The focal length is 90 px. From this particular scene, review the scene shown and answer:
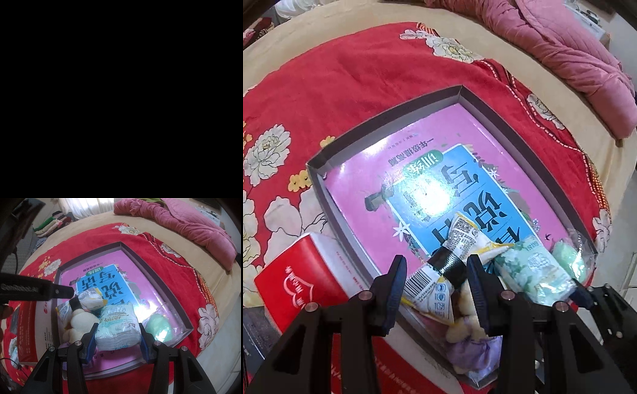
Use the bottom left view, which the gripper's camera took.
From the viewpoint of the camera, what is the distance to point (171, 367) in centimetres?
10.9

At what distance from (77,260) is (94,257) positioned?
0.056 meters

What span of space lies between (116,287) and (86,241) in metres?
0.341

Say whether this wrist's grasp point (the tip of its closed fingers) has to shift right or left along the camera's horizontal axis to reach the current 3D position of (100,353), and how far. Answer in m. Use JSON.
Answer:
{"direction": "left", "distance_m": 0.032}

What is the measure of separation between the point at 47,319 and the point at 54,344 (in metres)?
0.050

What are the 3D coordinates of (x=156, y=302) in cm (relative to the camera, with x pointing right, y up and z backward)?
(7.3, -0.3, -17.0)

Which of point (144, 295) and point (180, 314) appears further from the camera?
point (144, 295)

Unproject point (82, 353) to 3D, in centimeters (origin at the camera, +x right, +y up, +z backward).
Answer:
(-3.1, -4.5, -6.6)

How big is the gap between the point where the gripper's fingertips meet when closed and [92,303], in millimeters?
63

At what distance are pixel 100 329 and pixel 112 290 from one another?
111 mm

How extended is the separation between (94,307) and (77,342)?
0.280 feet

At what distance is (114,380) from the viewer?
0.111 metres

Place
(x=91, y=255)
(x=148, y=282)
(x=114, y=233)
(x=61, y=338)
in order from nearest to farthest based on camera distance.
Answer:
(x=61, y=338)
(x=148, y=282)
(x=91, y=255)
(x=114, y=233)

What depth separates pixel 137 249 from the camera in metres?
0.257

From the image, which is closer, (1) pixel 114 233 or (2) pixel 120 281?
(2) pixel 120 281

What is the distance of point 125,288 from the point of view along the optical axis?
0.643ft

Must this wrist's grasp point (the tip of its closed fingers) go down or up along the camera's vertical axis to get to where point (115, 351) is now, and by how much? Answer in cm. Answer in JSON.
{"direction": "down", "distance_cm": 4.5}

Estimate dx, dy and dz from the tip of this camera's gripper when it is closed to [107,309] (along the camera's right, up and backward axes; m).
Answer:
(-0.017, 0.025, -0.006)

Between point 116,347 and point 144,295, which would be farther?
point 144,295

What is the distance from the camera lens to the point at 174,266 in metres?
0.207

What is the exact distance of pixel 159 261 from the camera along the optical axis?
218 millimetres

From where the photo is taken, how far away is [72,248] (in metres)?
0.361

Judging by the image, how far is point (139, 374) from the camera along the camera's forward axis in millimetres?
113

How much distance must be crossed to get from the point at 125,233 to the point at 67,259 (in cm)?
27.5

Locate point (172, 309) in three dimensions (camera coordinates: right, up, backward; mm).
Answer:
(97, -14, -146)

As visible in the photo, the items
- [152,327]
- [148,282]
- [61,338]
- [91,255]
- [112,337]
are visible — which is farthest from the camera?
[91,255]

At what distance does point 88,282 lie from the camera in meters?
0.222
